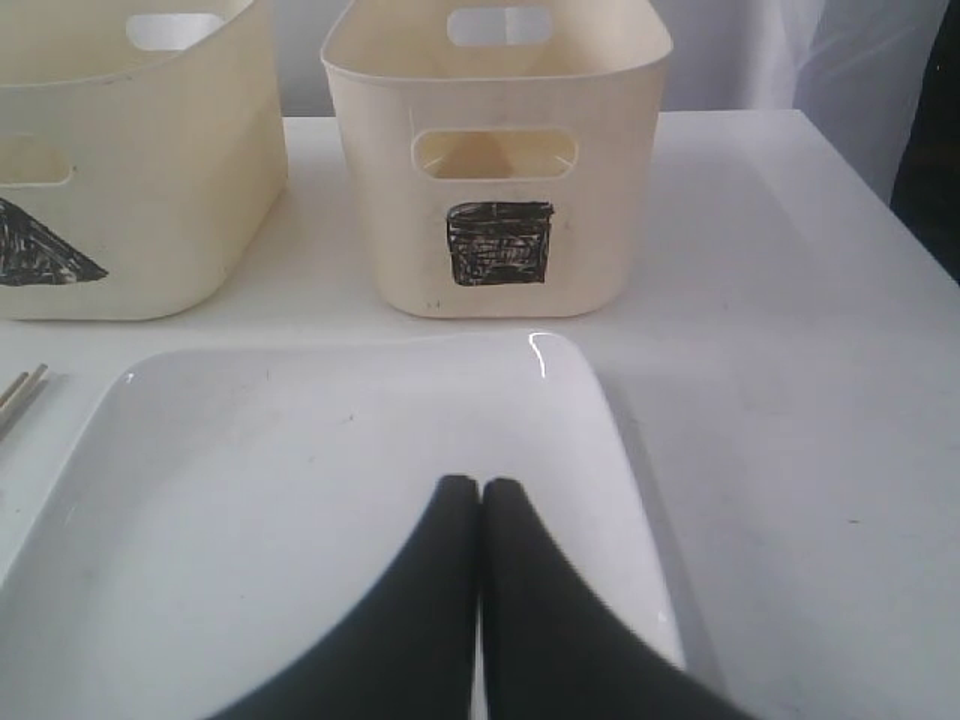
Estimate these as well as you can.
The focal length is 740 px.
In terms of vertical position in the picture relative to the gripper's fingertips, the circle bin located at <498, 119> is further up.
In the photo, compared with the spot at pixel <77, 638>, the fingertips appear higher.
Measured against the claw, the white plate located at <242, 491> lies left.
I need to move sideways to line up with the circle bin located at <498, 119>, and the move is 1.3 cm right.
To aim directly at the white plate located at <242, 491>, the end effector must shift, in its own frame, down.
